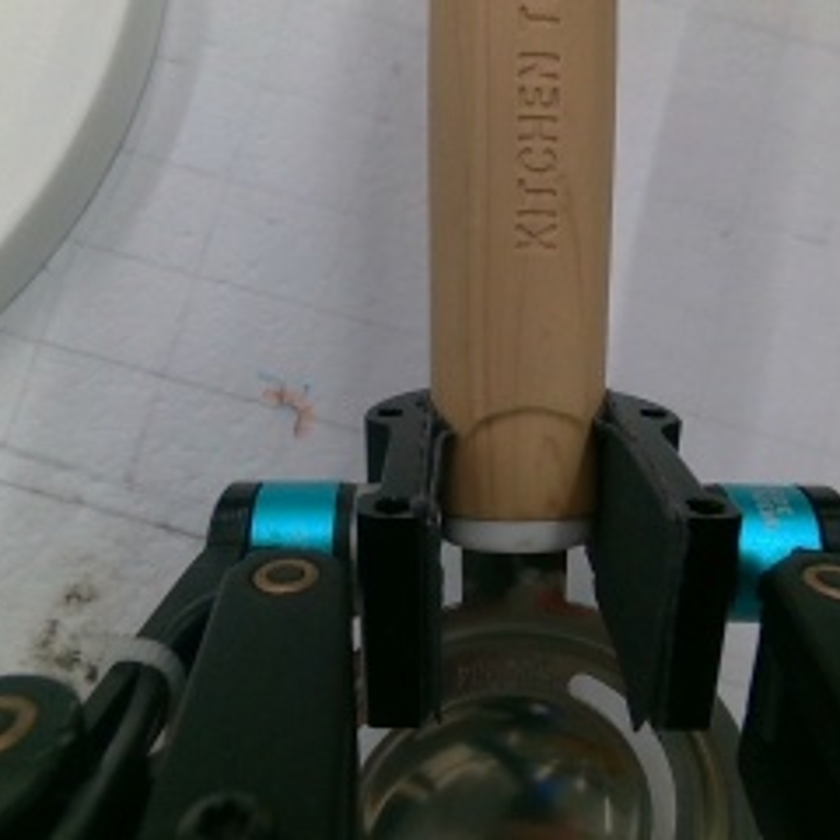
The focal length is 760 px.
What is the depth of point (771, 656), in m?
0.069
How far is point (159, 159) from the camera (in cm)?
14.3
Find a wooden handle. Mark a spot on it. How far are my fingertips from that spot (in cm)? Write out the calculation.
Where the fingertips would meet: at (506, 470), depth: about 11.4 cm
Wooden handle: at (526, 50), depth: about 8.7 cm
Forward = object depth - fingertip depth = 8.7 - 11.4 = -2.7 cm
Right of the fingertips: about 0.0 cm
Down from the fingertips: about -5.0 cm
Distance = sqrt(forward^2 + right^2 + down^2) = sqrt((-2.7)^2 + 0.0^2 + (-5.0)^2) = 5.7 cm
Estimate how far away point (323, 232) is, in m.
0.142
